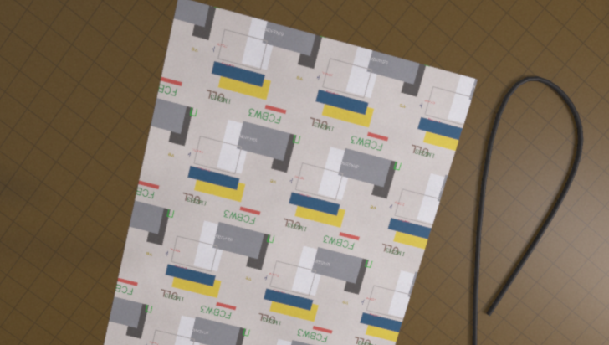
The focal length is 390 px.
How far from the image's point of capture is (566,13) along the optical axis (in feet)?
0.886

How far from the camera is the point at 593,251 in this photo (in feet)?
0.941

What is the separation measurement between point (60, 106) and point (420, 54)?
0.818 feet

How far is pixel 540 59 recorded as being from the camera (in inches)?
10.73

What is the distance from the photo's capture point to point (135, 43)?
10.41 inches

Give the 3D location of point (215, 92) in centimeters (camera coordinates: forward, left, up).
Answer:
(26.9, 6.1, 5.5)

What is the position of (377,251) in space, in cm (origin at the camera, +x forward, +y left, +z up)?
(28.2, -5.3, -5.7)

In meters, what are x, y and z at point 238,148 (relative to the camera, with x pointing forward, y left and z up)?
(0.273, 0.046, 0.017)

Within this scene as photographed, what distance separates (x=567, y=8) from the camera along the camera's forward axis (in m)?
0.270

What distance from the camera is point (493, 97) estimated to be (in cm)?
27.4

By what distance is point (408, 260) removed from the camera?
11.17 inches

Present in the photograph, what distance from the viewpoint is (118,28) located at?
0.263 meters

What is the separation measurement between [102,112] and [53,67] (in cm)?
4.3

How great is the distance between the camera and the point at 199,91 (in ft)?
0.880
